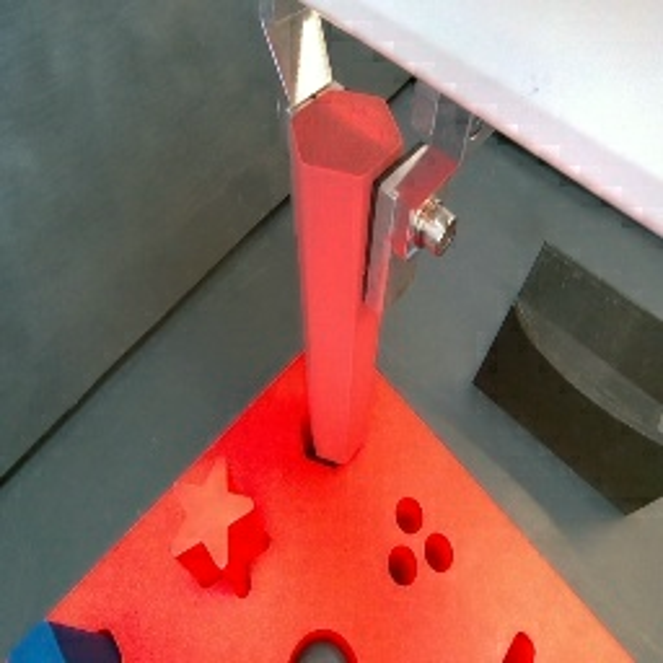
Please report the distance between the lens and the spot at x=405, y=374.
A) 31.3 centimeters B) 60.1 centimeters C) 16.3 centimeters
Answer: A
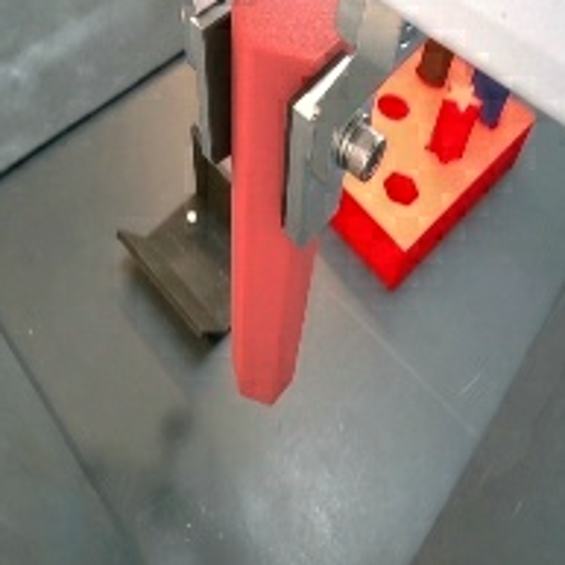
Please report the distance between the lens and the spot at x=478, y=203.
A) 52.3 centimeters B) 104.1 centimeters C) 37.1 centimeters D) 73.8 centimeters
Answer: A
